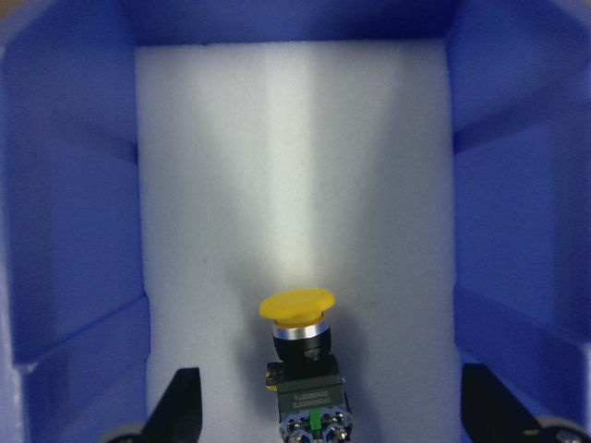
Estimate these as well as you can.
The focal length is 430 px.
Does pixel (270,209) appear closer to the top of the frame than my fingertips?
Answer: Yes
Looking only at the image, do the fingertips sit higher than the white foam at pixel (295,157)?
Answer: No
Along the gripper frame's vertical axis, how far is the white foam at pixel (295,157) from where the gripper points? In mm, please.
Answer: Up 84 mm
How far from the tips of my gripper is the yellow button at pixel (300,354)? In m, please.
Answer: 0.054 m
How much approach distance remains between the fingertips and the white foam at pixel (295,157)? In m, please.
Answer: 0.088 m
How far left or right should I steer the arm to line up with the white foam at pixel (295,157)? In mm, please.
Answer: Left 13 mm
